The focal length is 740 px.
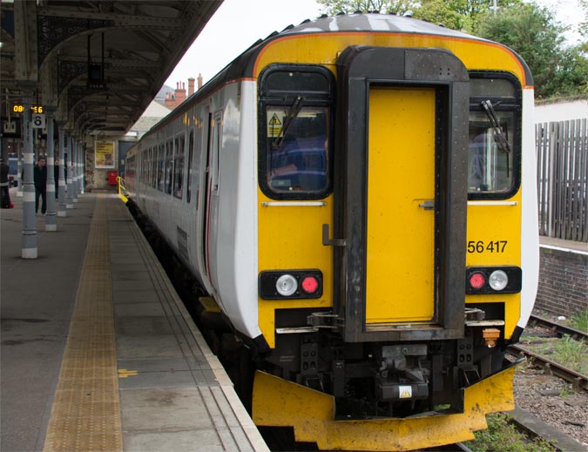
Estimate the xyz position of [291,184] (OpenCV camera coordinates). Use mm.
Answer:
(-19, -302, 5359)

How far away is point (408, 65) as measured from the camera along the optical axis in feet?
16.7

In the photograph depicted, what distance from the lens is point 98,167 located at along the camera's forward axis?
2242 inches

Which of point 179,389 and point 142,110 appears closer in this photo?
point 179,389

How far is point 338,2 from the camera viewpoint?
51.5 m

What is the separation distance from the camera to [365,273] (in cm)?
510

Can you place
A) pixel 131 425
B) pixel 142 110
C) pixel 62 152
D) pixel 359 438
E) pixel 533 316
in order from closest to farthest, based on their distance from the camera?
pixel 131 425
pixel 359 438
pixel 533 316
pixel 62 152
pixel 142 110

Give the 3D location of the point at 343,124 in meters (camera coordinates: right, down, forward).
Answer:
(0.34, -0.70, 5.13)

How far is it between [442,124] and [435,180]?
1.33 ft

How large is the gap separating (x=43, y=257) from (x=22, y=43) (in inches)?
155

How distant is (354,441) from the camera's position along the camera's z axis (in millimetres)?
5578

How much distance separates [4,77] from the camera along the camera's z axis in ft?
72.7

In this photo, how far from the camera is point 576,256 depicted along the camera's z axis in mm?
12594

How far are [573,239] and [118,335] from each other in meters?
11.6

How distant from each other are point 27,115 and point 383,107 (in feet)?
31.6

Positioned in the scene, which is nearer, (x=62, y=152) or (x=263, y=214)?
(x=263, y=214)

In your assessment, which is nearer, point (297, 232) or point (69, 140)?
point (297, 232)

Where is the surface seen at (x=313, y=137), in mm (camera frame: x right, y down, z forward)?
(138, -642, 5359)

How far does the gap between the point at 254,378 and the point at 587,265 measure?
8.44 metres

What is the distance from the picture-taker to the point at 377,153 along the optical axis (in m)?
5.24

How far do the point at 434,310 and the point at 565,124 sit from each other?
11903 mm

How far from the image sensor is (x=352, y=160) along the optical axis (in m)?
5.06

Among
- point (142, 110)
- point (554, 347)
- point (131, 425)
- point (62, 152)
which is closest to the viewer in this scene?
point (131, 425)
